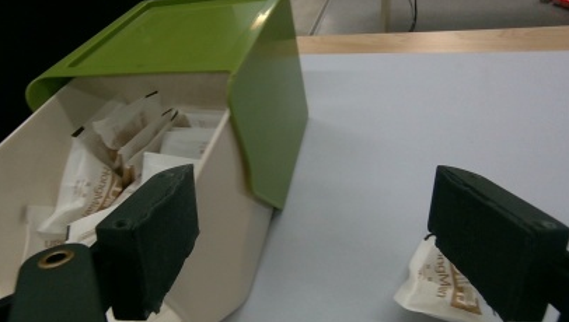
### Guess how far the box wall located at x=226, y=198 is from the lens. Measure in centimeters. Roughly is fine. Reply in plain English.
The distance from the camera to the box wall located at x=226, y=198 is 16 centimeters.

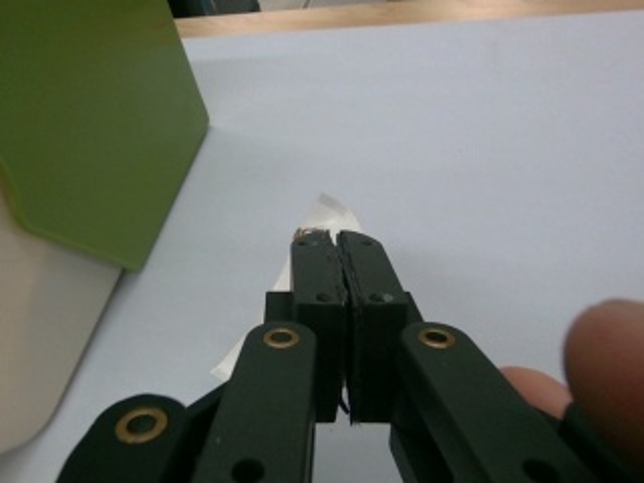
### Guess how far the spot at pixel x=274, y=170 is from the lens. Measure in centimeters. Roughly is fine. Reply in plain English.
The distance from the camera to the spot at pixel x=274, y=170 is 24 centimeters.

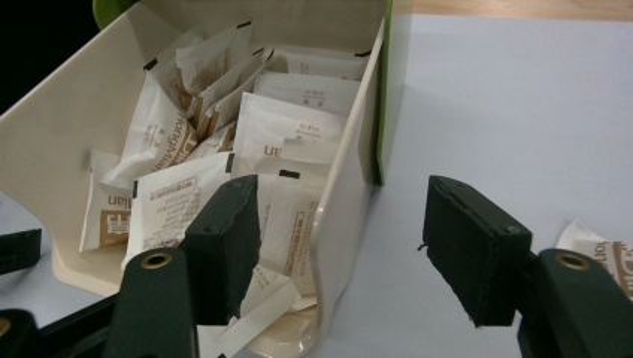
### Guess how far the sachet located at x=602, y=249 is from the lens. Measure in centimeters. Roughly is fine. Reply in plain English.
The distance from the camera to the sachet located at x=602, y=249 is 16 centimeters.

